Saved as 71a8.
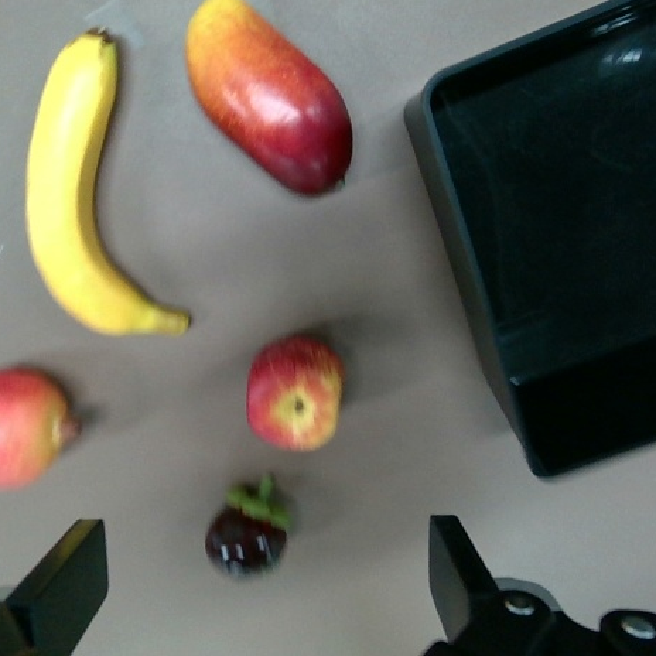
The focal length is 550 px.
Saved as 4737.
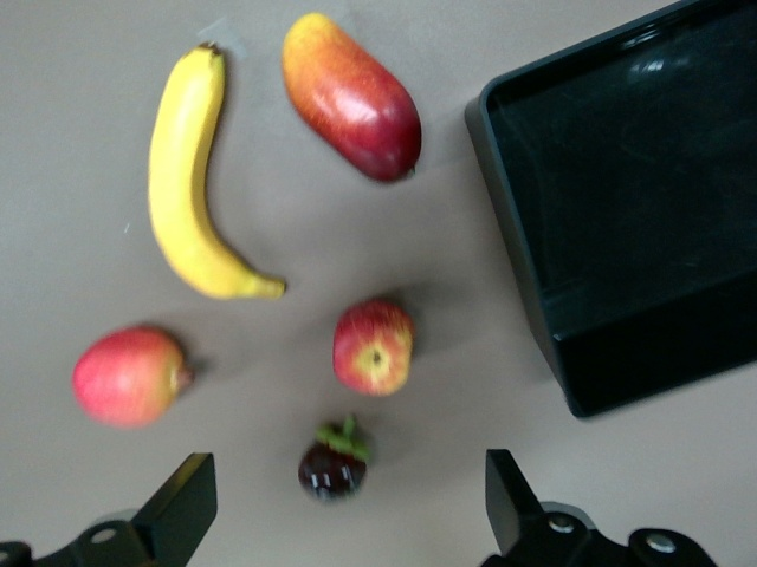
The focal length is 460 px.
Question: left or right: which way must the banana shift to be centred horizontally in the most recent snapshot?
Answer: right

